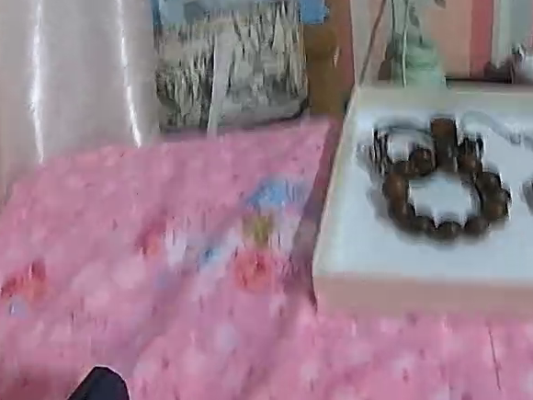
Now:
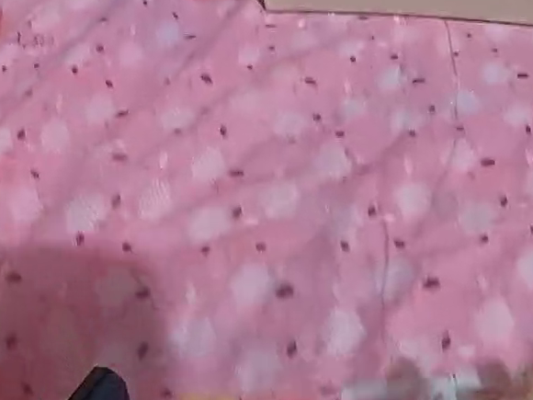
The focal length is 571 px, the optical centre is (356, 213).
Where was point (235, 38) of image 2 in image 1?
[295, 353]
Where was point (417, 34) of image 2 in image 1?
[463, 345]
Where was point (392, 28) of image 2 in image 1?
[440, 339]
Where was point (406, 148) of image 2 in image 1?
out of view
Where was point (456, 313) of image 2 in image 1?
out of view
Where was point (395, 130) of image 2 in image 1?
out of view
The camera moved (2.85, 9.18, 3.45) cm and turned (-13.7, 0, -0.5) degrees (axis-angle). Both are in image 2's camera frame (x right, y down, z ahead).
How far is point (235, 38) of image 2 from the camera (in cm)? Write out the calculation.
In image 1: (295, 353)
Lens distortion: too large to triangulate
Estimated depth ≈ 28.7 cm
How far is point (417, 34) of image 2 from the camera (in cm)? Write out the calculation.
In image 1: (463, 345)
Lens distortion: too large to triangulate
Estimated depth ≈ 29.0 cm
